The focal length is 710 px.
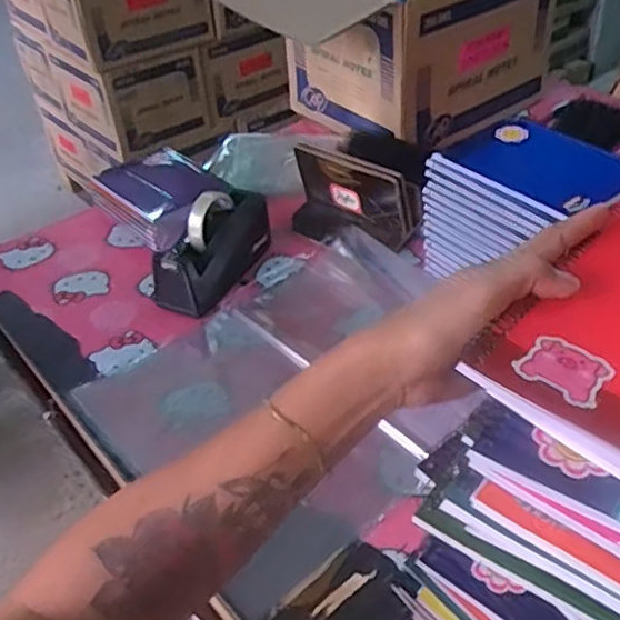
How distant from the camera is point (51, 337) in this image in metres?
1.017

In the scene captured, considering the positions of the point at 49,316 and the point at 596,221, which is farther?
the point at 49,316

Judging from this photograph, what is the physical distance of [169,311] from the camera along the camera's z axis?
1.038 m

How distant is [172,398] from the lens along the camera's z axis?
3.043 ft

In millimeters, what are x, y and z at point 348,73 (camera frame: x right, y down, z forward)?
(77, -467, 1399)

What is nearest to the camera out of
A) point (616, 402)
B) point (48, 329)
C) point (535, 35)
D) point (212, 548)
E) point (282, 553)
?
point (616, 402)

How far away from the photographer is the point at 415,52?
3.975 feet

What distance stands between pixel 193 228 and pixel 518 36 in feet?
2.576

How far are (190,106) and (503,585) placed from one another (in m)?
2.545

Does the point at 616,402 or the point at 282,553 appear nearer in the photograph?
the point at 616,402

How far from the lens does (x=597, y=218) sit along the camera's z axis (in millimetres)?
419

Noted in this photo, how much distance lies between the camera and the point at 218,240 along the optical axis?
1.044 m

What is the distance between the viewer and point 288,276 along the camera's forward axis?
3.605ft

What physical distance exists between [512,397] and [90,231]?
1.024 meters

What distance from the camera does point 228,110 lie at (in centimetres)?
278.0

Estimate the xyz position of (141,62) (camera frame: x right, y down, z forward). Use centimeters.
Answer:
(-58.0, -85.9, 251.1)

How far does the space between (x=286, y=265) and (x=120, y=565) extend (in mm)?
755

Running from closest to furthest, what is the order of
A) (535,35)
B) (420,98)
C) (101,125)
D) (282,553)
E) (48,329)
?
(282,553) < (48,329) < (420,98) < (535,35) < (101,125)

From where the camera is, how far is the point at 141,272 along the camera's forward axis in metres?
1.124

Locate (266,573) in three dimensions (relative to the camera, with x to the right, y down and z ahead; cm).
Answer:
(-4.7, 28.8, 78.7)

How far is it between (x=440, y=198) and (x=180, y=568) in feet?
1.987

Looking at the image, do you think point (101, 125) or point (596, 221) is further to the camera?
point (101, 125)

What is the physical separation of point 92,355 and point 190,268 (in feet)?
0.573
